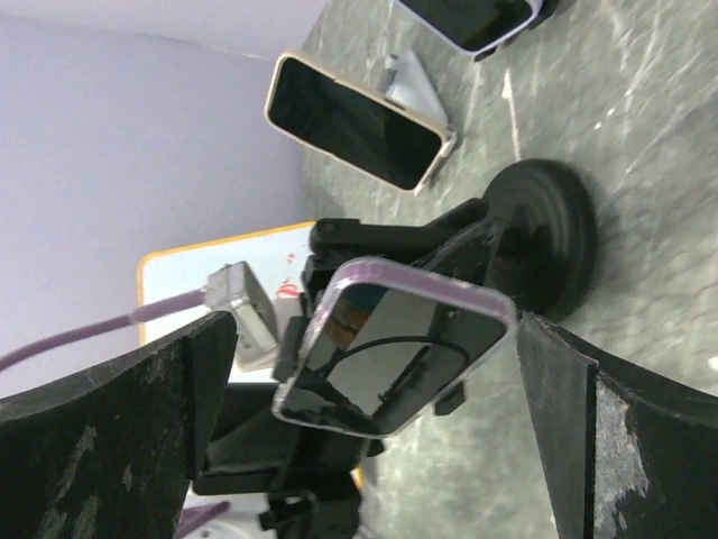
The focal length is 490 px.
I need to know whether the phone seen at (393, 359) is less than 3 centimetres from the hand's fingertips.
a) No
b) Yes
a
